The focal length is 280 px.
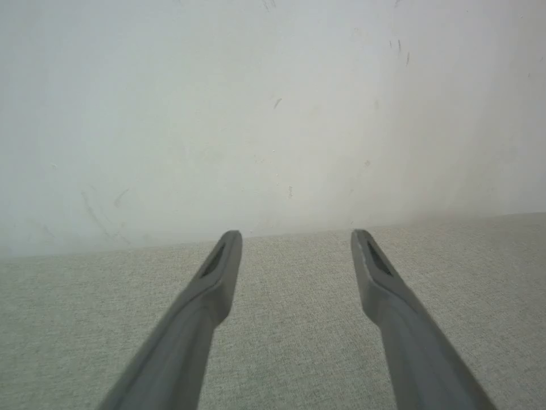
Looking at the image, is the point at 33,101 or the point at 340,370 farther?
the point at 33,101

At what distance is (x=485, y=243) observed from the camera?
297 mm

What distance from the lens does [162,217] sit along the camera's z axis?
1.370 feet

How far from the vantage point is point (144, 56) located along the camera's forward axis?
0.324 m

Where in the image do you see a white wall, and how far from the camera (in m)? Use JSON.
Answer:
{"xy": [285, 114], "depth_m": 0.382}

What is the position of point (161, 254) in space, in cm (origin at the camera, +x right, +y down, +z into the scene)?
(-10.2, 4.6, 27.0)

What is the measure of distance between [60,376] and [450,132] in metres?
0.559

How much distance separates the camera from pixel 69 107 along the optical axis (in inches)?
13.13

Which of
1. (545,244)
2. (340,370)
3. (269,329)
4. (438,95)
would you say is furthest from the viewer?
(438,95)

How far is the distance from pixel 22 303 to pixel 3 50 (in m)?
0.256

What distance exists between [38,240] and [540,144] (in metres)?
0.889

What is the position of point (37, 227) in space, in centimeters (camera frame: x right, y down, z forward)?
(-30.4, 3.0, 39.1)

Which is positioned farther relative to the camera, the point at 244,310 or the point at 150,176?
the point at 150,176

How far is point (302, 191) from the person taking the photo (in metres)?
0.445

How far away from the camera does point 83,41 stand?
0.308 meters

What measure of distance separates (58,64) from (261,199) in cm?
27.5

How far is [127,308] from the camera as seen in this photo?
0.671ft

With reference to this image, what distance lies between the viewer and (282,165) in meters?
0.418
